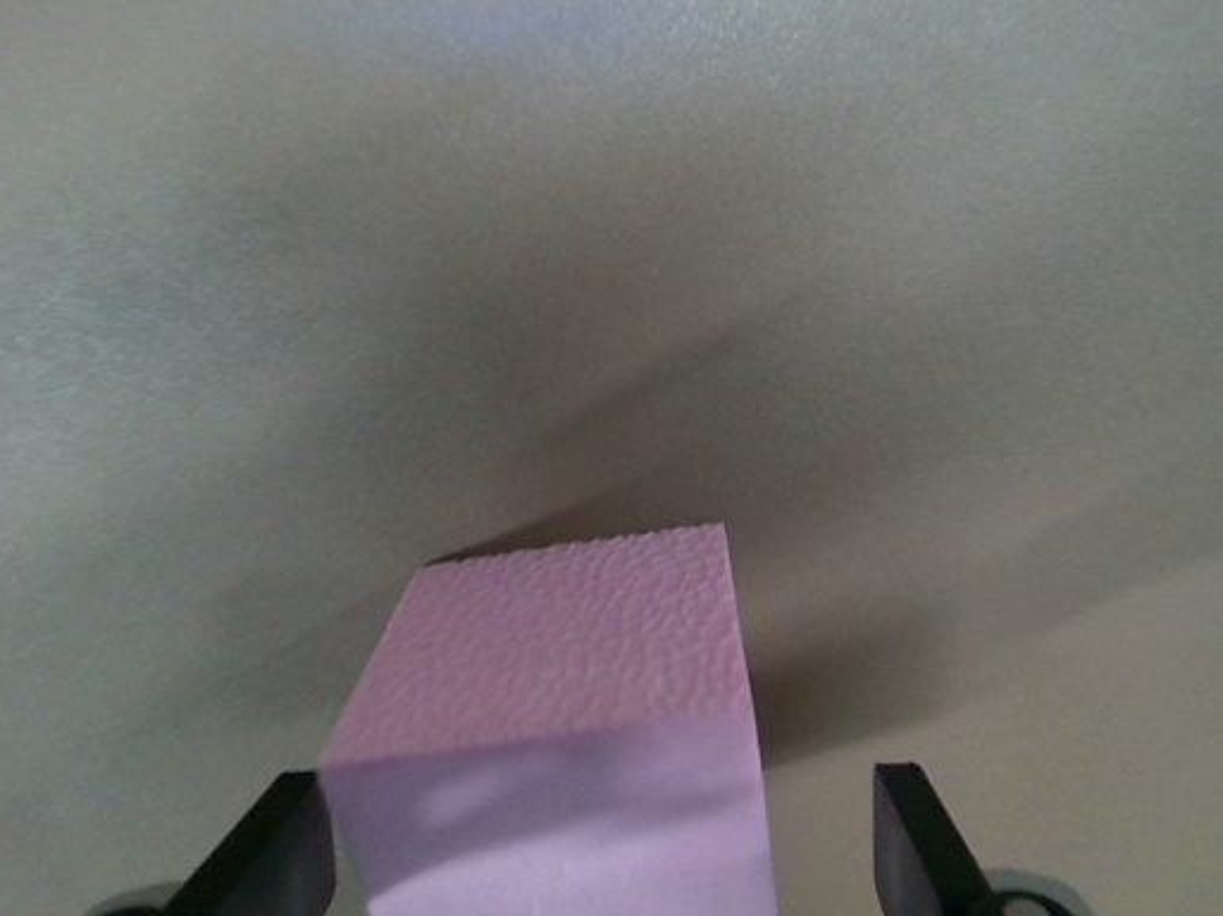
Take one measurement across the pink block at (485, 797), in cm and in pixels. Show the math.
Real size ≈ 5.9 cm
Edge pixels: (333, 815), (760, 766)
Size in pixels = √((760 - 333)² + (815 - 766)²) = 430 px
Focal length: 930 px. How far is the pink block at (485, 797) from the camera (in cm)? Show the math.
Distance = focal length · real size / size in pixels = 930 · 5.9 / 430 = 12.8 cm
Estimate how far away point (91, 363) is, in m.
0.163
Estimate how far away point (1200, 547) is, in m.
0.180
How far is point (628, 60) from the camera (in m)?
0.146
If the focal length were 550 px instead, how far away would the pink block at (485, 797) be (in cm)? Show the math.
Distance = focal length · real size / size in pixels = 550 · 5.9 / 430 = 7.5 cm
